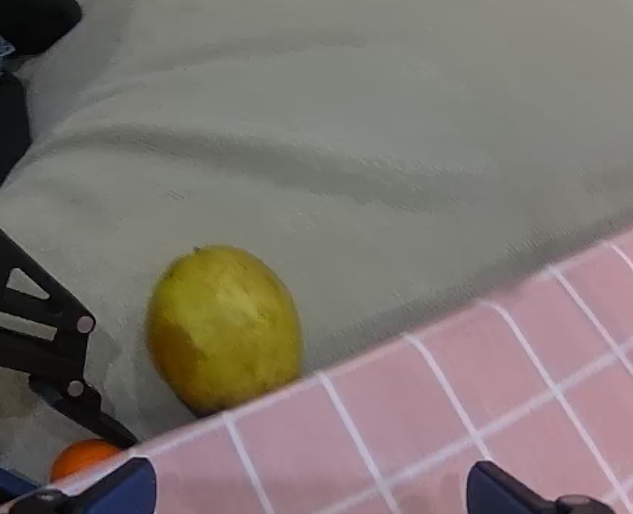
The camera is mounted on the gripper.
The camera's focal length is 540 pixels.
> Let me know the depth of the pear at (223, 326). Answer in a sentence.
It's roughly 20.1 cm from the lens.
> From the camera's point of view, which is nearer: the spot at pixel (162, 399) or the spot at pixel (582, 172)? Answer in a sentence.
That's the spot at pixel (162, 399).
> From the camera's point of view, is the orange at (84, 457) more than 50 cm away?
nope
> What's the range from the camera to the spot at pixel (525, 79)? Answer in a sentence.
The depth is 33.3 cm.
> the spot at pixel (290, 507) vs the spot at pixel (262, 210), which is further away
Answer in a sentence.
The spot at pixel (262, 210) sits farther back.
